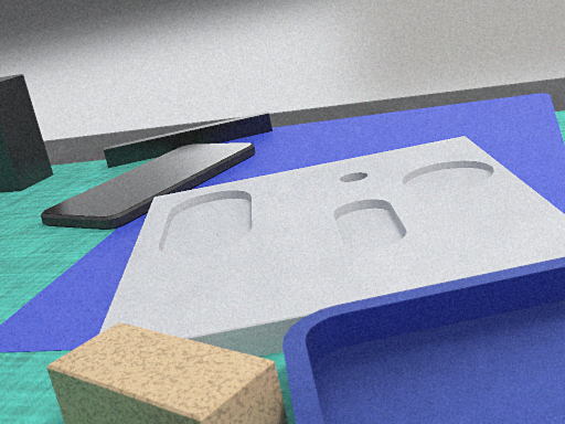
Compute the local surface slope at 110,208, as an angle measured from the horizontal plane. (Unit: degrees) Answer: 0
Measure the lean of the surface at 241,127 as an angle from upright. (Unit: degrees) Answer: 0
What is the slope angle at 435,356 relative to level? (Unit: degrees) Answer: 0
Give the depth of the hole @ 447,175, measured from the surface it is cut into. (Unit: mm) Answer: 4
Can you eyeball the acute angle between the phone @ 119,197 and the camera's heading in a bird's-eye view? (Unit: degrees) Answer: 37
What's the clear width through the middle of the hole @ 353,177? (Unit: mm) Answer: 15
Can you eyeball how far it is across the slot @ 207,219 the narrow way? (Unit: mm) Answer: 45
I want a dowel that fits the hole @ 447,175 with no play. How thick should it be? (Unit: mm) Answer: 45
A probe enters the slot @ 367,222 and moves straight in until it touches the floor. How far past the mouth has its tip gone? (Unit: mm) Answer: 5
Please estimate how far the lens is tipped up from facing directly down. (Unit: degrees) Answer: 72
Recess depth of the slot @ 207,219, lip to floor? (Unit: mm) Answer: 5
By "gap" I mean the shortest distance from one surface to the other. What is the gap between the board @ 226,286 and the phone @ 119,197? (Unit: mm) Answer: 12
